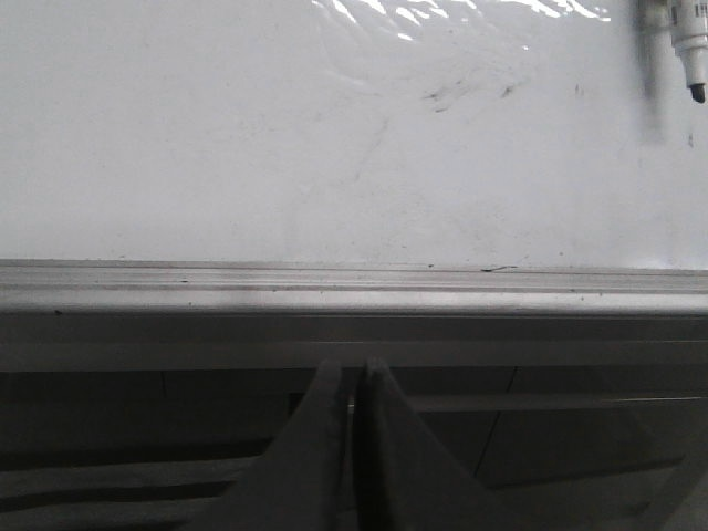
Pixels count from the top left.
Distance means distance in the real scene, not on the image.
What's the straight distance from the spot at pixel (74,69) over to the spot at pixel (42,205)?
Answer: approx 51mm
What's the straight distance from the spot at pixel (59,176) over to the spot at pixel (458,204)?
Answer: approx 152mm
What's the straight distance from the spot at pixel (214,45) over to the spot at pixel (25,174)?
Answer: approx 83mm
What's the camera depth reading for the spot at pixel (42,205)?
Answer: That's 197mm.
